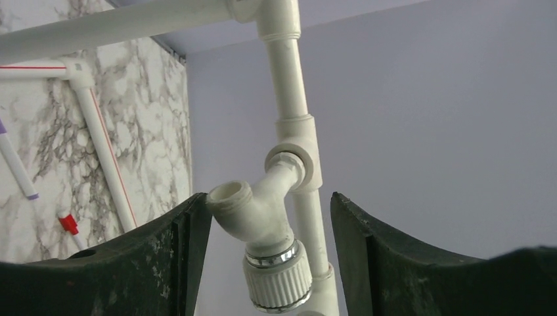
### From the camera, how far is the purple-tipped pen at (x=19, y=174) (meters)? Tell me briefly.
From the lens, the purple-tipped pen at (x=19, y=174) is about 0.366 meters away.

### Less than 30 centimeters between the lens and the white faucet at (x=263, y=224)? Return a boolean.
true

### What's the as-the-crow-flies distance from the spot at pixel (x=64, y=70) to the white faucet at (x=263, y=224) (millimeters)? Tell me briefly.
The distance from the spot at pixel (x=64, y=70) to the white faucet at (x=263, y=224) is 453 millimeters.

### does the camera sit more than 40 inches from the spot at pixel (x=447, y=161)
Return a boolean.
false

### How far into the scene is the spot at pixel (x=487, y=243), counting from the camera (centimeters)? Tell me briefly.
Along the camera's viewing axis, the spot at pixel (x=487, y=243) is 61.9 centimeters out.

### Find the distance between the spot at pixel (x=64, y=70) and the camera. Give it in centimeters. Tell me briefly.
The spot at pixel (x=64, y=70) sits 42.0 centimeters from the camera.

